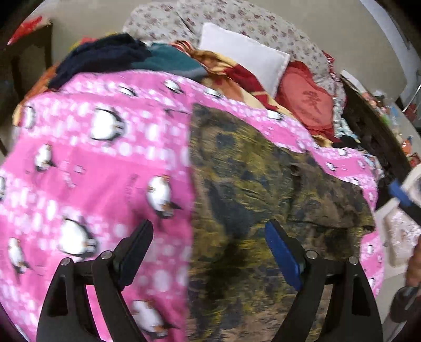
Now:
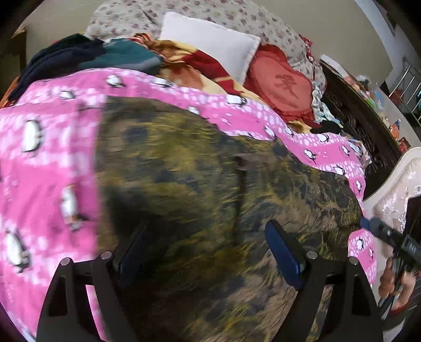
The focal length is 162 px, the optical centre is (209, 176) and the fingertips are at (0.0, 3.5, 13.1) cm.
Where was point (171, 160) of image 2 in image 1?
[251, 164]
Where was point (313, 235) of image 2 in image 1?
[337, 230]
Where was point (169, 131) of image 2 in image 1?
[248, 141]
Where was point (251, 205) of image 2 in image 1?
[302, 200]
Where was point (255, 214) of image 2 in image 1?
[303, 207]
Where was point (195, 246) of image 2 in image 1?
[261, 231]
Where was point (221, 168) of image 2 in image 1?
[281, 173]
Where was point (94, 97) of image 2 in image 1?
[168, 100]
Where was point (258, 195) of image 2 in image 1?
[307, 193]
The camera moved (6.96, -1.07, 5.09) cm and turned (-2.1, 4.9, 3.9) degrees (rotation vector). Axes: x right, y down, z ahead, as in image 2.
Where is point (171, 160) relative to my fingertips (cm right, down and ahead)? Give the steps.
In image 1: (251, 164)
Lens distortion: small
Corrected for the turn = (251, 164) rotated by (2.1, -4.9, -3.9) degrees = (236, 156)
Parallax in x = 236 - 171 = 65 px
Pixels from centre = 236 - 209 = 27 px
Depth = (focal length * move right - pixels from centre * move ahead) / parallax = (162 * 6.96 - 27 * 5.09) / 65 = (1127.52 - 137.43) / 65 = 990.09 / 65 = 15.2 cm
Right of the camera = (x - centre x) * depth / focal length = (171 - 209) * 15.2 / 162 = -3.6 cm
Down from the camera = (y - centre y) * depth / focal length = (160 - 176) * 15.2 / 162 = -1.5 cm
Offset = (right, down, depth) - fingertips = (-3.6, -1.5, 15.2) - (0.0, 3.5, 13.1) = (-3.6, -5.0, 2.1) cm
Is that point where the fingertips would close? no
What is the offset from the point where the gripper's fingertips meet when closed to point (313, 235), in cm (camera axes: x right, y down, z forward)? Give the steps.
In image 1: (337, 230)
Lens distortion: too large to triangulate
Estimated depth ≈ 20.9 cm
Right of the camera ≈ 16.7 cm
Down from the camera ≈ 9.4 cm
Offset = (right, down, depth) - fingertips = (16.7, 9.4, 20.9) - (0.0, 3.5, 13.1) = (16.7, 5.9, 7.8) cm
Is that point where the fingertips would close? no
